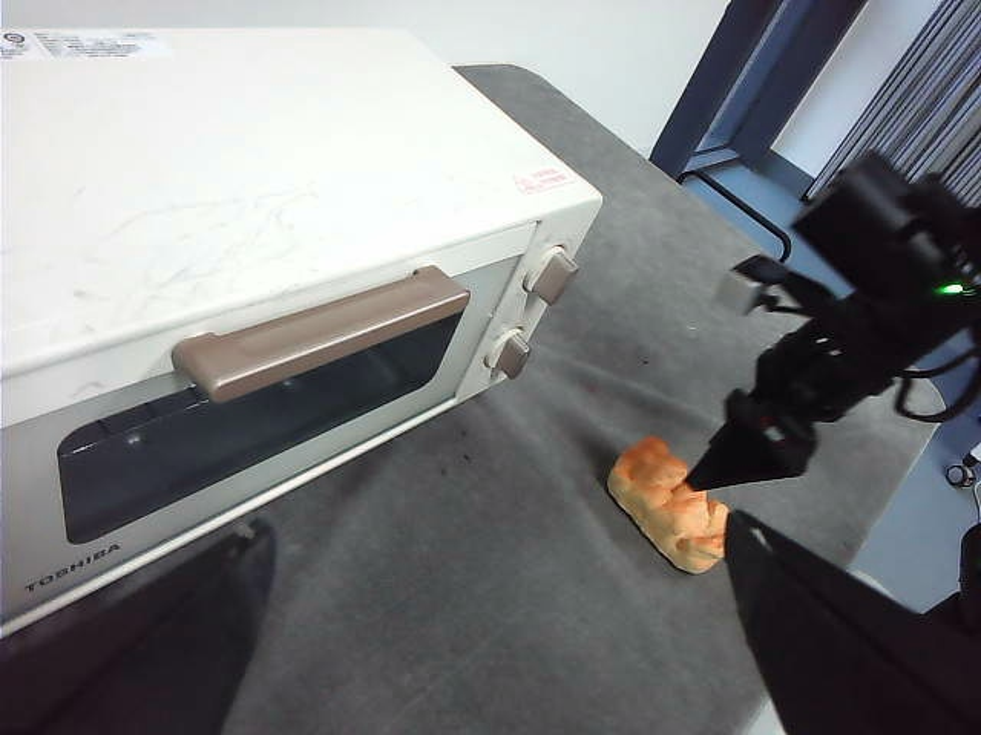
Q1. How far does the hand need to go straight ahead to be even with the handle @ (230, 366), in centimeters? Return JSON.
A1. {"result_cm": 13.7}

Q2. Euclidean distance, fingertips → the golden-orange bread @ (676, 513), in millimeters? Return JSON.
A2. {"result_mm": 406}

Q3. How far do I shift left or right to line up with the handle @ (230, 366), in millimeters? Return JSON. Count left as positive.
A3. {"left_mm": 101}

